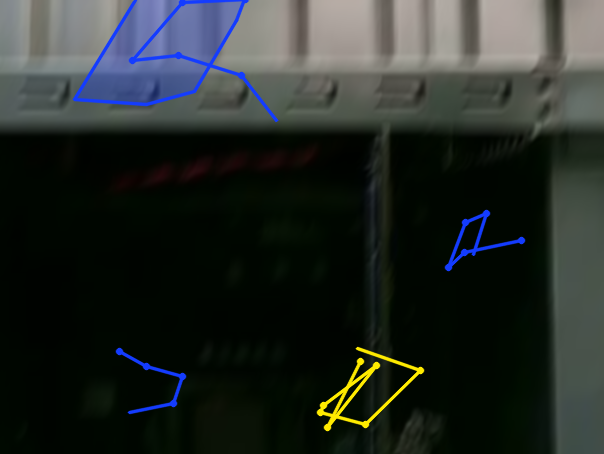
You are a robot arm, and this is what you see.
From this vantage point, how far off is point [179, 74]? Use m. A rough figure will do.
0.21
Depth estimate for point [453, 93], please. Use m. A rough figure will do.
0.21
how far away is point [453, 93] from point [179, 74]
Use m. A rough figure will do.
0.07
